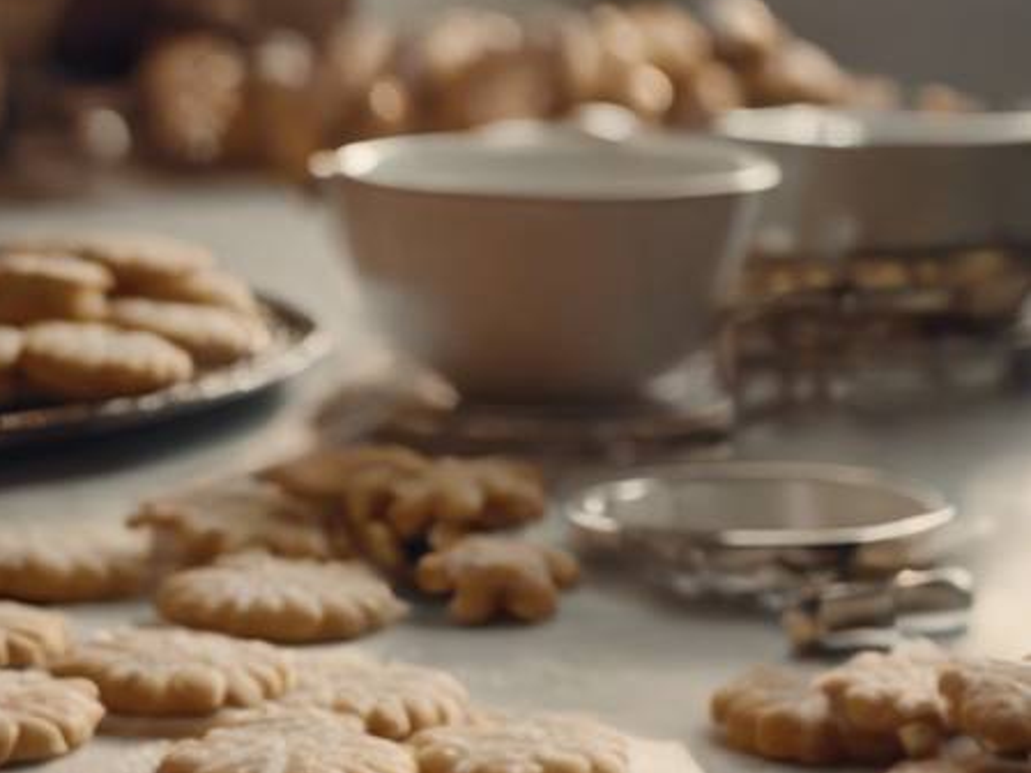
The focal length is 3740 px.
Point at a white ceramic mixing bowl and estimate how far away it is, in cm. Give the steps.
Pixel: (548, 254)
Edges: (350, 249), (742, 254)
Apparent size = √((742 - 350)² + (254 - 249)²) = 392 px
Physical size ≈ 12.6 cm
Distance = focal length · physical size / apparent size = 3740 · 12.6 / 392 = 120.2 cm
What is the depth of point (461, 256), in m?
1.193
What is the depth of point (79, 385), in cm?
115.7
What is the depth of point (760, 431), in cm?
123.5
